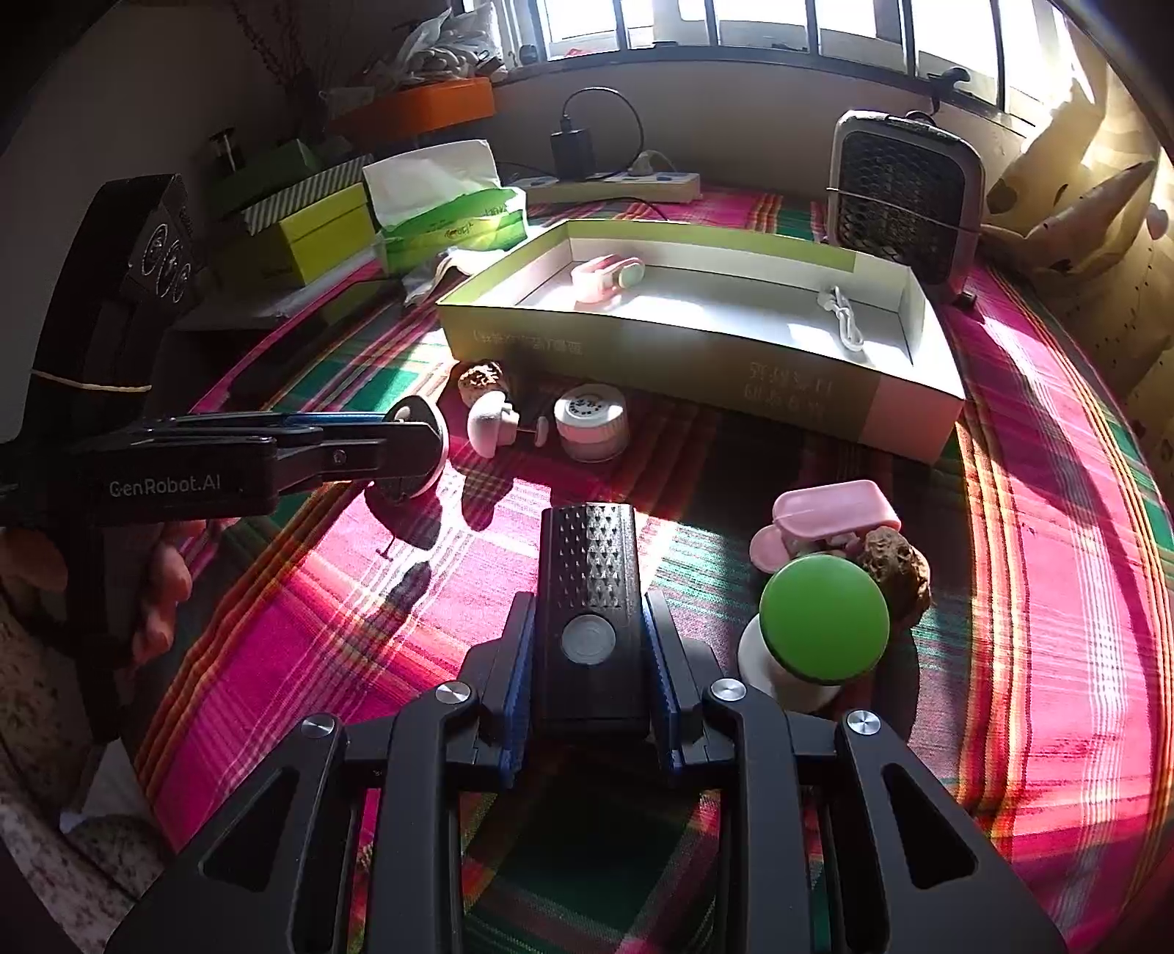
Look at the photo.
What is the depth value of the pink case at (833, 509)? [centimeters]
11.6 cm.
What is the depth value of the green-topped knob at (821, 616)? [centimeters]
9.0 cm.
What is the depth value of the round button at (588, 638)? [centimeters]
10.4 cm.
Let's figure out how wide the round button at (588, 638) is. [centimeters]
1.3 cm.
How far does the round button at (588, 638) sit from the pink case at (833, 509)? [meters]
0.077 m.
